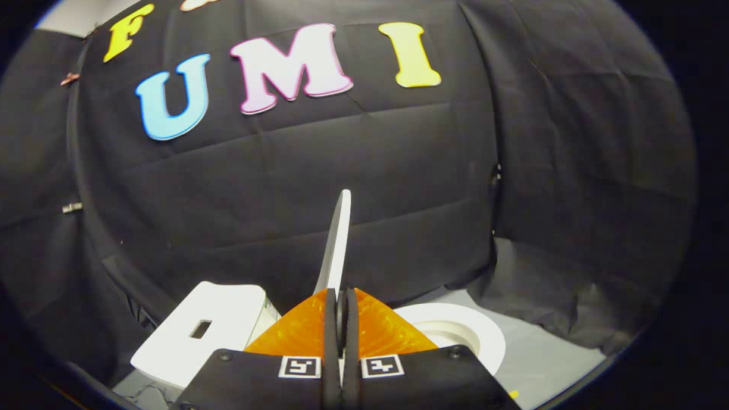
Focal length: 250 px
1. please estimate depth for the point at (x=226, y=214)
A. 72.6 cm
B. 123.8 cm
A
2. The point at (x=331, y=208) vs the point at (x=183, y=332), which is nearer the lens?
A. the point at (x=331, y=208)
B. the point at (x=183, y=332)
B
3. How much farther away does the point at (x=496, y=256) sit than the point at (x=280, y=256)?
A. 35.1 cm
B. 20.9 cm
B
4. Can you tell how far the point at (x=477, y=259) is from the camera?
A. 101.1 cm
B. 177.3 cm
A
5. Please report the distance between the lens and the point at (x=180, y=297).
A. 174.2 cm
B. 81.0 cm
B
